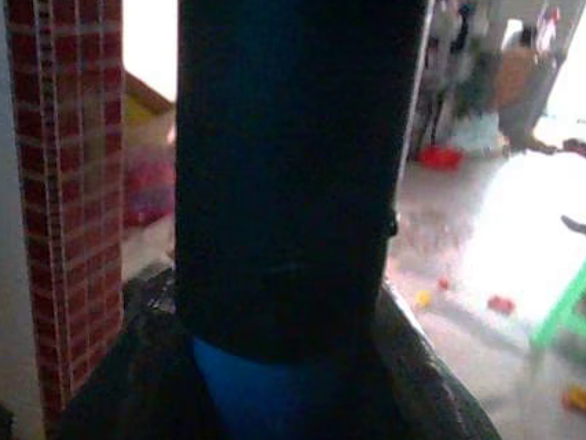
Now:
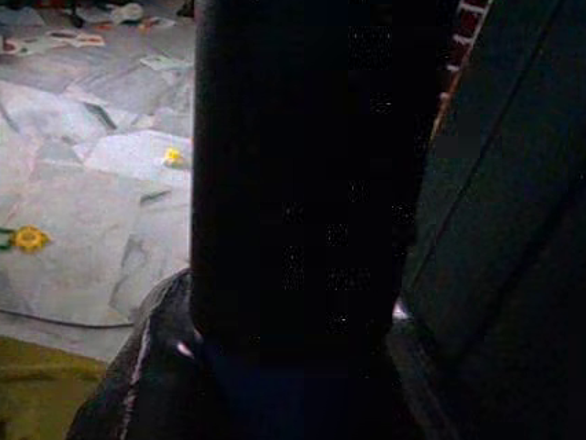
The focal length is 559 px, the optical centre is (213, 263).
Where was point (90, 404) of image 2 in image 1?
on the gripper
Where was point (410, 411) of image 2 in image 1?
on the gripper
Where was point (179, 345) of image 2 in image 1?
on the gripper
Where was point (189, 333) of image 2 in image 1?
on the gripper
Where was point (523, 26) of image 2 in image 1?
out of view
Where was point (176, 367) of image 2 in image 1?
on the gripper
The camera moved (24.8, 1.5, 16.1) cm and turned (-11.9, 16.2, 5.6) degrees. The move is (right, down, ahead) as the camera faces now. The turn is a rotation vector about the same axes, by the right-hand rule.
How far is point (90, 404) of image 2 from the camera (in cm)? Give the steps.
Match in image 1: it moves with the camera, so can't triangulate
Estimated depth ~ 6.9 cm
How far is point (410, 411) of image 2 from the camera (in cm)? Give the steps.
Match in image 1: it moves with the camera, so can't triangulate
Estimated depth ~ 6.3 cm
